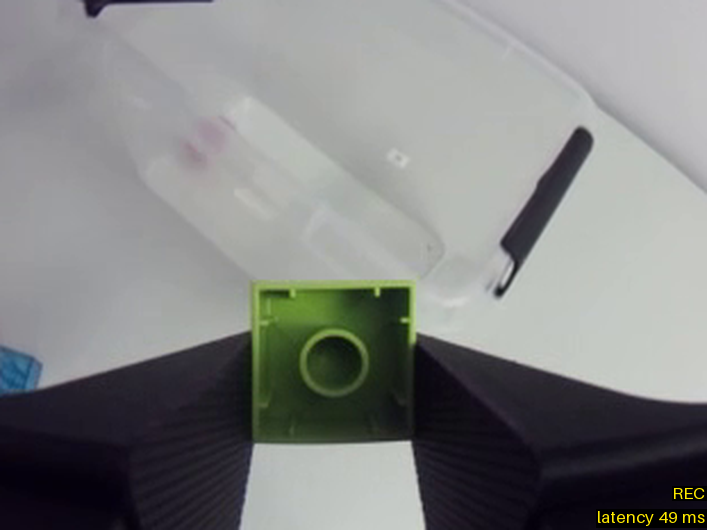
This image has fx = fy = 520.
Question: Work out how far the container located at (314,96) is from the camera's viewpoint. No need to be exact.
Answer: 404 mm

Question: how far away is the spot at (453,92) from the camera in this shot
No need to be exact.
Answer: 325 mm

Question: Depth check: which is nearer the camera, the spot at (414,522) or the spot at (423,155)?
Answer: the spot at (414,522)

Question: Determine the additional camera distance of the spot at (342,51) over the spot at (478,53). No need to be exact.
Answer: 61 mm

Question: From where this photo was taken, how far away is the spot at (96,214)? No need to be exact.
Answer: 363 mm

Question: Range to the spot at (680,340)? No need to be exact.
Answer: 428 mm

